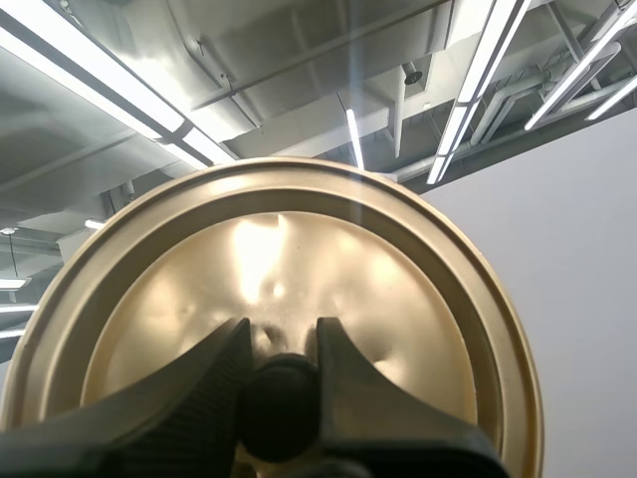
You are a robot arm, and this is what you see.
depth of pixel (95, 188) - 283.0 centimeters
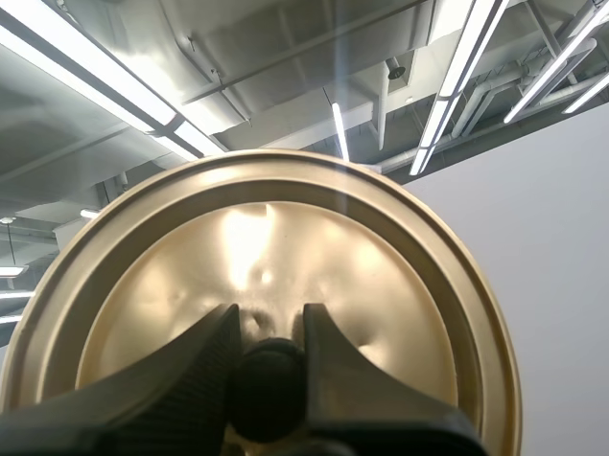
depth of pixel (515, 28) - 281.2 centimeters
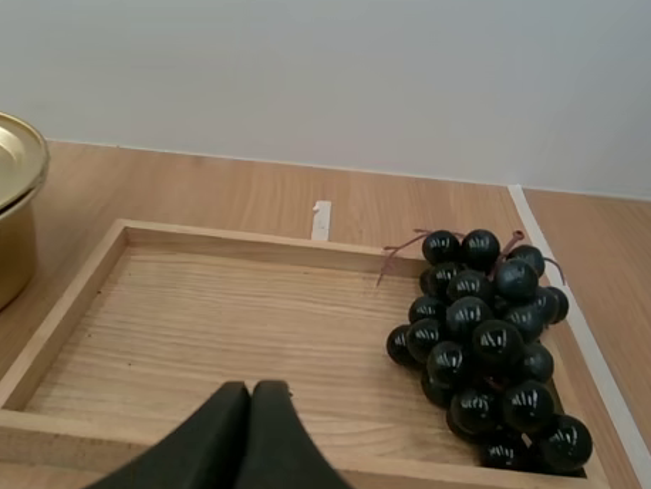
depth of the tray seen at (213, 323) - 30.2 centimeters
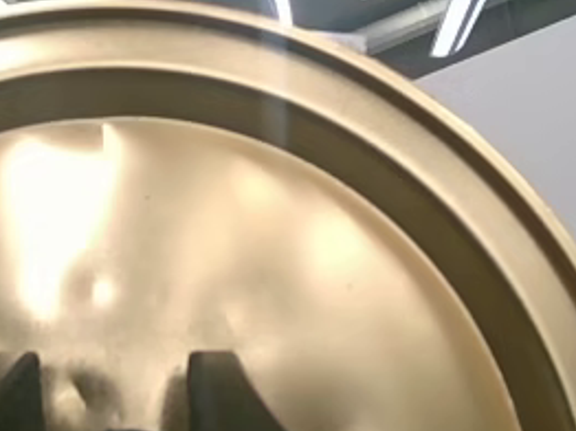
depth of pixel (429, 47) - 421.3 centimeters
